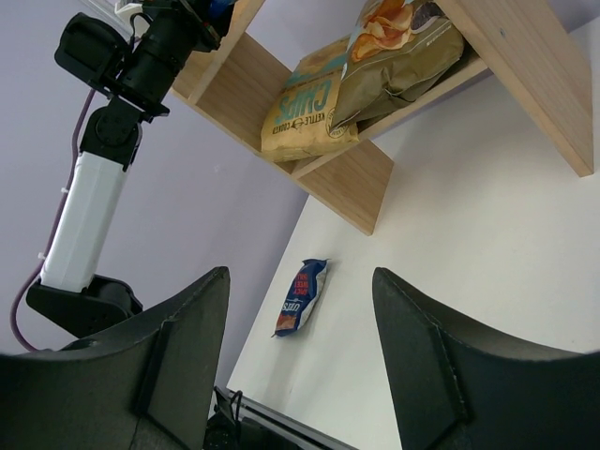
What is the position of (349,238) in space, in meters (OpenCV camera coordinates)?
(0.101, 0.021, 0.818)

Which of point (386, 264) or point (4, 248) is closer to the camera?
point (386, 264)

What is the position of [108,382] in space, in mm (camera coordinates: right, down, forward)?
(-32, 25, 59)

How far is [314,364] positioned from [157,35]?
57.5 centimetres

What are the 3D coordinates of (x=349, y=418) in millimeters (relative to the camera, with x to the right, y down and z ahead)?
(68, 281, 541)

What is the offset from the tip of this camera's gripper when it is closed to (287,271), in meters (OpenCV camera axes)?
(-0.042, 0.093, 0.827)

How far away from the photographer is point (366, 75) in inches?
16.96

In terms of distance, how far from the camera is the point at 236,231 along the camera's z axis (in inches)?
40.77

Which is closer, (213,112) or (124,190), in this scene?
(213,112)

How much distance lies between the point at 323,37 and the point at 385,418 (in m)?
0.875

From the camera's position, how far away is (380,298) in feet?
0.453

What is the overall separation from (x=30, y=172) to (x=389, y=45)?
0.800 m

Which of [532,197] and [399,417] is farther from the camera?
[532,197]

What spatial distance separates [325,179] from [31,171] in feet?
2.133

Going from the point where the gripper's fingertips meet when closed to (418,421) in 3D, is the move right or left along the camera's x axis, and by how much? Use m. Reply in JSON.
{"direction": "right", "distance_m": 0.031}

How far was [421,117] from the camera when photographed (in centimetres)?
85.1

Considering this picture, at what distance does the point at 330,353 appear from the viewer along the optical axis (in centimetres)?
65.4

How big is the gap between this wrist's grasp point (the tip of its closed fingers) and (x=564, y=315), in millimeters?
371

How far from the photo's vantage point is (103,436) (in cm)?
6.3

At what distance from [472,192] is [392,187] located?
0.220 metres

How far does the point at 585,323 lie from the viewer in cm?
36.5

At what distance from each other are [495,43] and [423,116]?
50.0 cm

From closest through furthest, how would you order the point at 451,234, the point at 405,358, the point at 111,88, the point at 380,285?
the point at 405,358 < the point at 380,285 < the point at 111,88 < the point at 451,234

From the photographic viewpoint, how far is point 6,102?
797 millimetres

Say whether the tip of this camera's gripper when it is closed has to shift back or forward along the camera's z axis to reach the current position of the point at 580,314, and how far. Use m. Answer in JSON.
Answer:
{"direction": "forward", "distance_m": 0.224}

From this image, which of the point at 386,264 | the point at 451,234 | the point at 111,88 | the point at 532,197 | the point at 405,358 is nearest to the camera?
the point at 405,358

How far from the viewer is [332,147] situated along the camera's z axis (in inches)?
20.56
